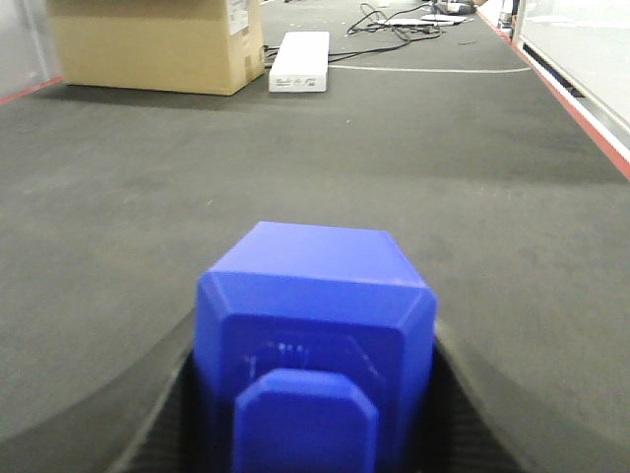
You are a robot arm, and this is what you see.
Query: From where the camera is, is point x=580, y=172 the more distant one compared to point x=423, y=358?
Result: yes
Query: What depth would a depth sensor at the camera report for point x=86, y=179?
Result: 76.9 cm
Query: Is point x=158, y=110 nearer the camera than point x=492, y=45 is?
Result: yes
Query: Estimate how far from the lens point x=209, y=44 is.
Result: 111.8 cm
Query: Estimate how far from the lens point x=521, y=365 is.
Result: 42.8 cm
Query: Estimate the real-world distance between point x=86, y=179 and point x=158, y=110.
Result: 36.2 cm
